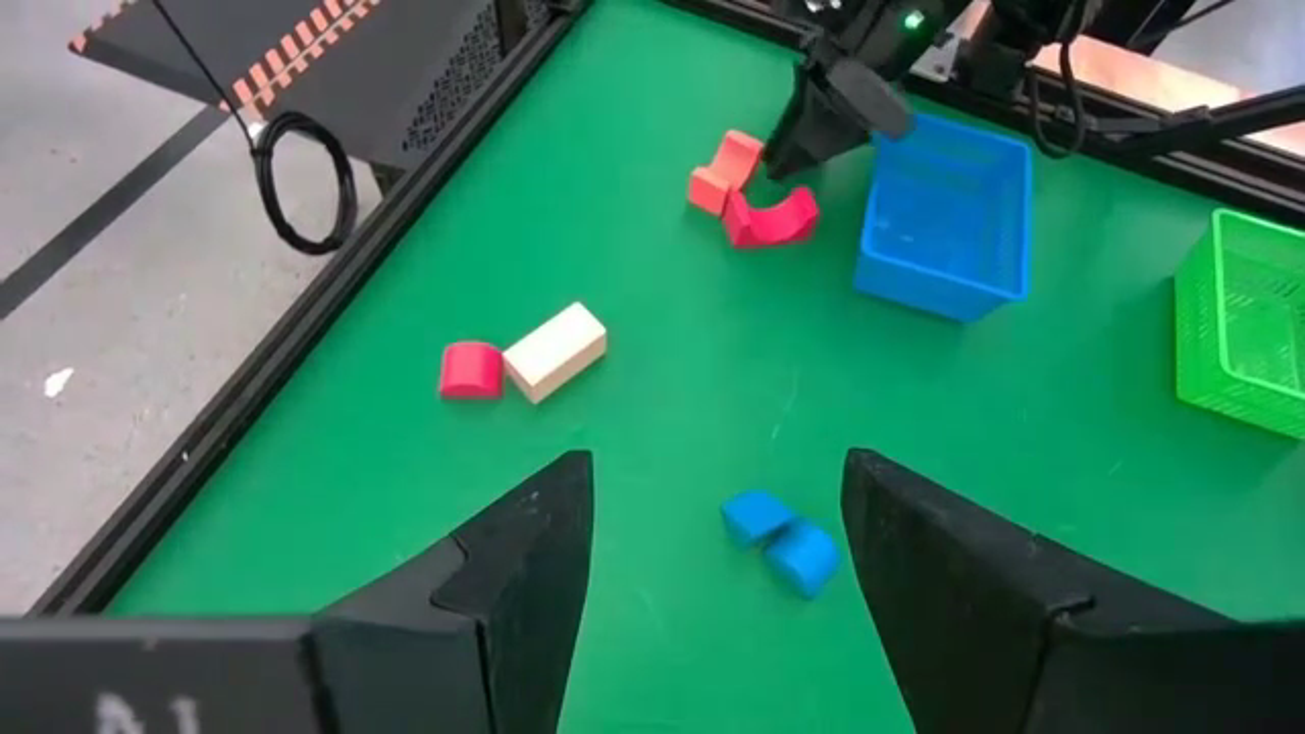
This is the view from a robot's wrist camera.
Operator: Suppose something hits the small blue block at column 804, row 551 on the side next to the red block at column 474, row 357. Does the small blue block at column 804, row 551 move right or left in the image?
Robot: Right
Operator: Consider two statements: the small blue block at column 804, row 551 is to the right of the red block at column 474, row 357, and the small blue block at column 804, row 551 is to the left of the red block at column 474, row 357. Which statement fails, the first claim or the second claim?
Robot: The second claim
